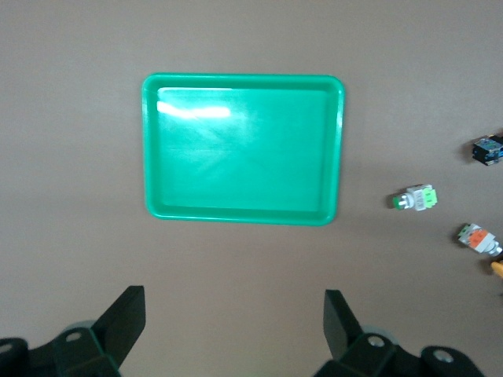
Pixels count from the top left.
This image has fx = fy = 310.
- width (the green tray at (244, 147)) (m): 0.338
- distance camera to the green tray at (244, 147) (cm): 54.2
